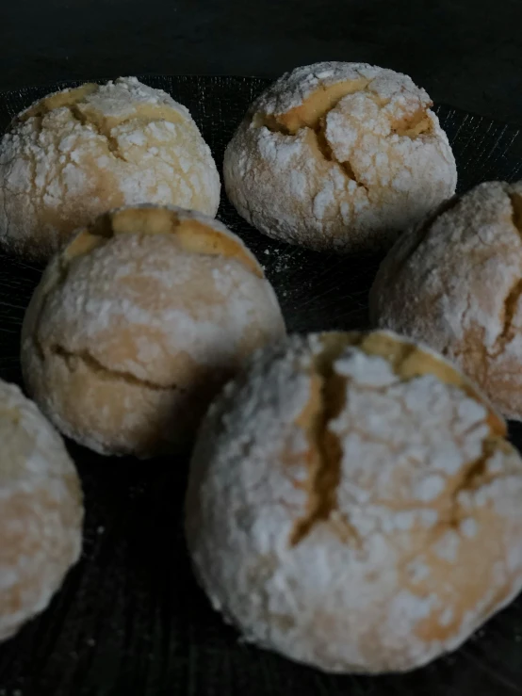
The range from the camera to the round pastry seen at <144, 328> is 19.5 centimetres.
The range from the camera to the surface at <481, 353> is 20.8 centimetres.
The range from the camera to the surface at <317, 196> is 25.0 centimetres.
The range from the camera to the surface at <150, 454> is 20.3 centimetres.
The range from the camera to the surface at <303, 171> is 24.9 centimetres.
